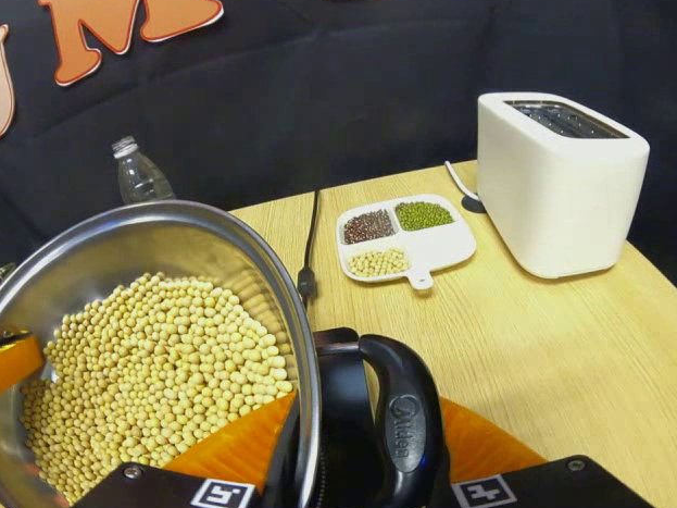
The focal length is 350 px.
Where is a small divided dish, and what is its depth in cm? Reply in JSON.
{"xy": [440, 245], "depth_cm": 35.7}
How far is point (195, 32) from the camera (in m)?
0.43
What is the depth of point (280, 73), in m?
0.50
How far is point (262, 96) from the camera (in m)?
0.53
